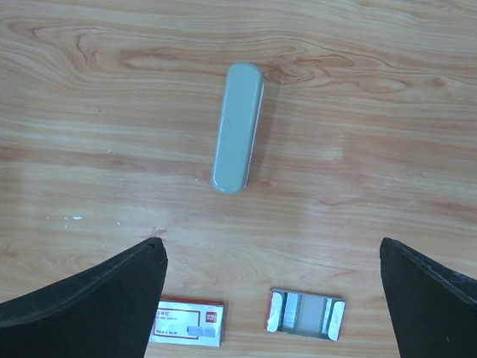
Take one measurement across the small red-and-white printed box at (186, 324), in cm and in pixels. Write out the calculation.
Physical size ≈ 3.9 cm
Edges: (185, 343), (188, 301)
Apparent size = √((188 − 185)² + (343 − 301)²) = 42 px
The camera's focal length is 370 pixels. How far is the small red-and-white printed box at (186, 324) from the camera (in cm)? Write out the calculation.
Distance = focal length × physical size ÷ apparent size = 370 × 3.9 ÷ 42 = 34.4 cm
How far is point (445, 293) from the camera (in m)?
0.092
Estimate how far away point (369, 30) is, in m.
0.329
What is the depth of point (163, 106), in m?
0.330
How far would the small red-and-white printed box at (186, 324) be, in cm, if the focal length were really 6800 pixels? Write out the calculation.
Distance = focal length × physical size ÷ apparent size = 6800 × 3.9 ÷ 42 = 631.4 cm
